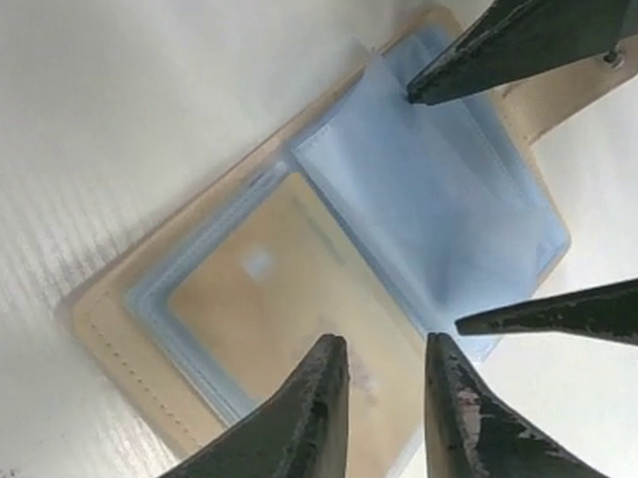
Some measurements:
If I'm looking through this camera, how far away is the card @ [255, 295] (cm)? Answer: 20.2 cm.
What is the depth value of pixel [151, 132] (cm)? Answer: 19.7 cm.
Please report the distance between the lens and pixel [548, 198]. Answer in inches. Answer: 10.6 in.
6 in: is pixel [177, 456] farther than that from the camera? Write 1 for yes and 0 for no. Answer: 1
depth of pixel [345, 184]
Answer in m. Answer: 0.220 m.
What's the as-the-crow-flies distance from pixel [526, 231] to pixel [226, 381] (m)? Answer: 0.121 m.
